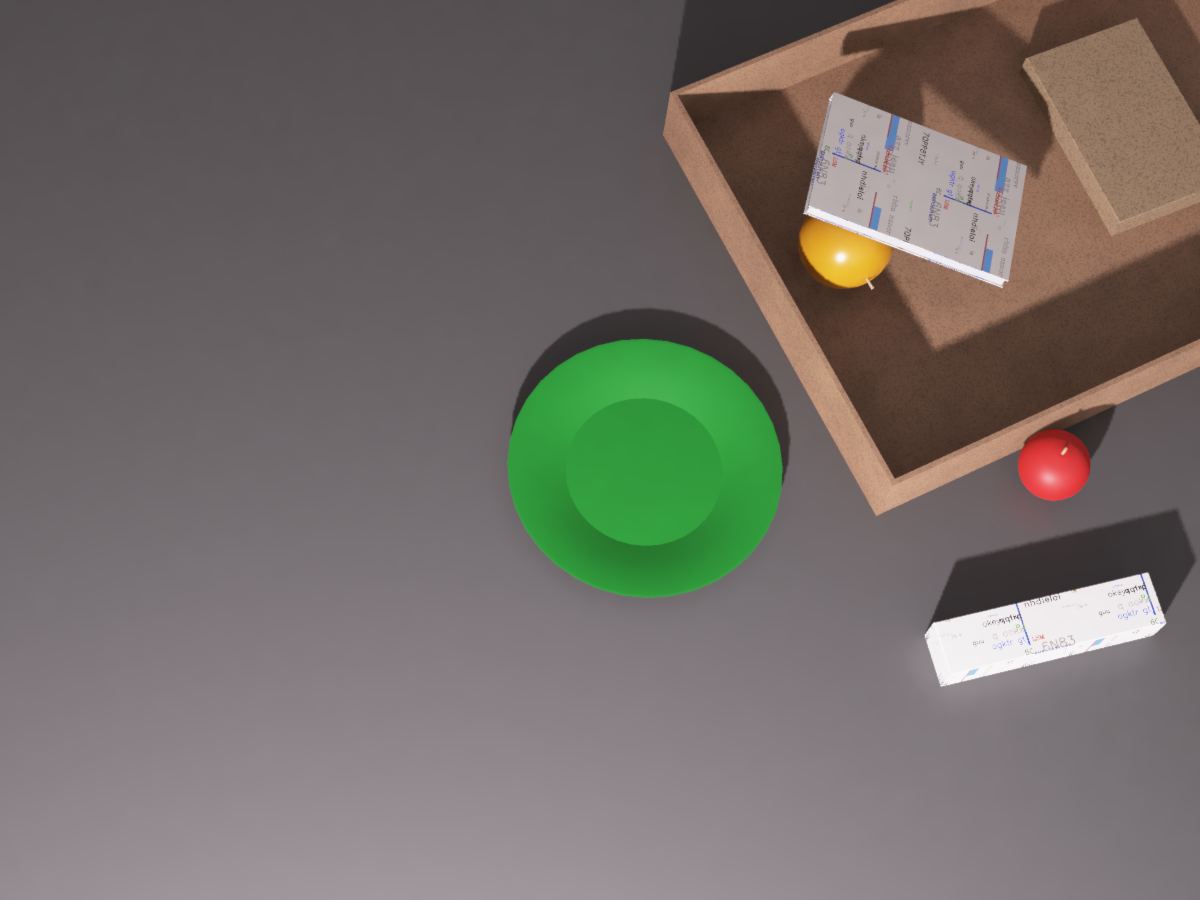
Input: Please tell me the depth of the box at pixel (1044,628) as seen from the camera. [meters] Roughly is fine.
Output: 1.7
Input: Please tell me the depth of the plate at pixel (645,468) as seen from the camera. [meters] Roughly is fine.
Output: 1.8
Input: Please tell me the depth of the surface at (634,469) as seen from the camera. [meters] Roughly is fine.
Output: 1.8
Input: Please tell me the depth of the surface at (45,265) as seen from the camera. [meters] Roughly is fine.
Output: 1.9
Input: Please tell me the depth of the surface at (849,69) as seen from the camera. [meters] Roughly is fine.
Output: 2.0
Input: Please tell me the depth of the book at pixel (916,190) as seen from the camera. [meters] Roughly is fine.
Output: 1.8
